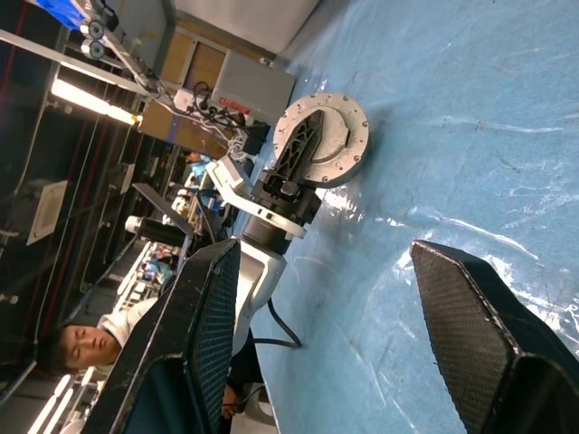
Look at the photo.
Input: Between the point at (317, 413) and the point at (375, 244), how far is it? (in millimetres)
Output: roughly 138 mm
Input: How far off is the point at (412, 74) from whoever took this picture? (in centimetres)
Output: roughly 31.3 cm
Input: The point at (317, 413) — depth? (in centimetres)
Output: roughly 27.3 cm
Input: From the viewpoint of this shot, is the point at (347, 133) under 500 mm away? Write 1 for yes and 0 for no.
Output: 1
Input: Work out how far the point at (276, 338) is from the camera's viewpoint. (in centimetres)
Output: roughly 40.8 cm
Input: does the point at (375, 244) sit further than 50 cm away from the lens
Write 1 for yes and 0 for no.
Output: 0
